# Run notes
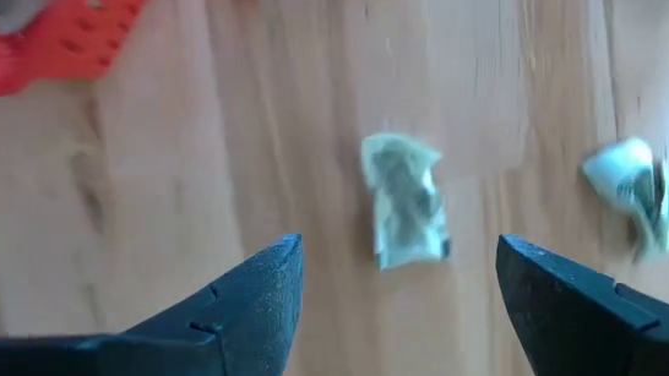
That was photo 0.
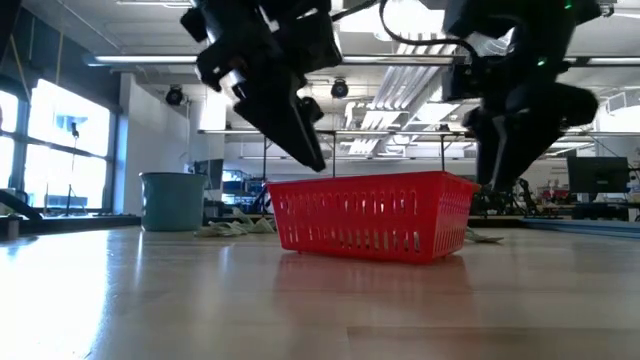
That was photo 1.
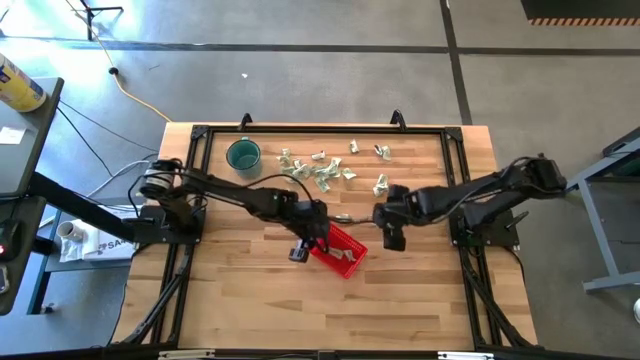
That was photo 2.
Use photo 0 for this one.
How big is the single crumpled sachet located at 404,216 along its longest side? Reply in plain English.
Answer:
It's 5.5 cm long.
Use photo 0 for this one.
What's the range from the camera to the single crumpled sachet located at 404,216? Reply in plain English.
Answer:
Roughly 16.8 cm from the viewpoint.
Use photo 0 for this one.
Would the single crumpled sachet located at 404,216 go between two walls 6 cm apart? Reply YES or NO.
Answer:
YES.
